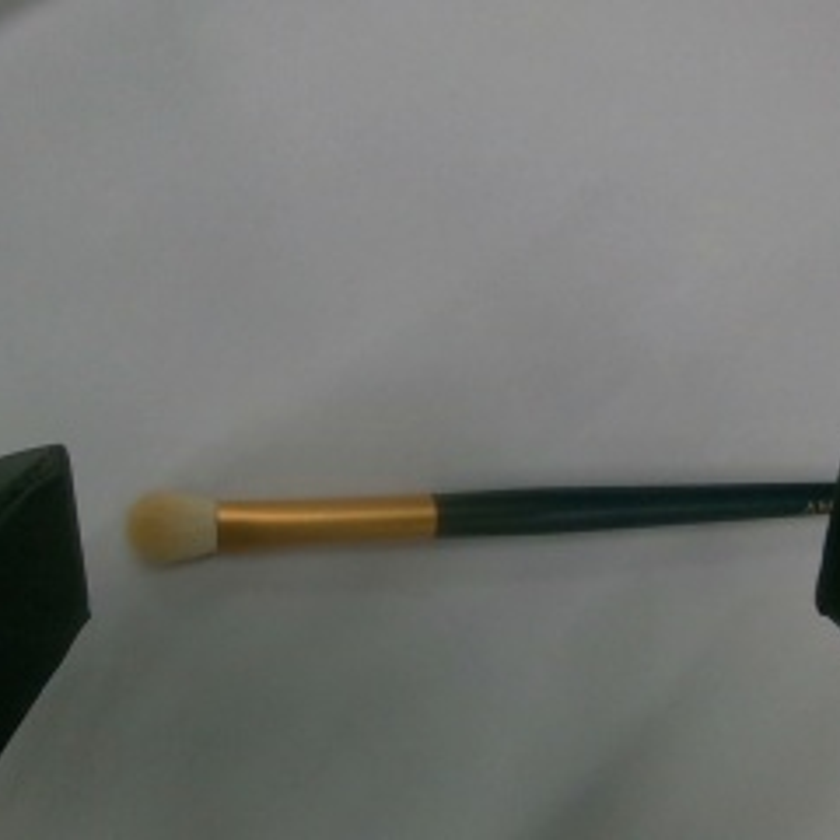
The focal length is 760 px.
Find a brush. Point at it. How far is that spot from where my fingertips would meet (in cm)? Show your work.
Where the fingertips would meet: at (440, 469), depth ≈ 11.4 cm
Brush: at (180, 526), depth ≈ 12.3 cm
Forward = object depth − fingertip depth = 12.3 − 11.4 = 0.9 cm
Right of the fingertips ≈ -4.1 cm
Down from the fingertips ≈ 1.0 cm
Total distance = √(forward² + right² + down²) = √(0.9² + (-4.1)² + 1.0²) = 4.3 cm
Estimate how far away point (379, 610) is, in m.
0.129
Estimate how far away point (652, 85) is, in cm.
15.1
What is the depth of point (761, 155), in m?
0.154
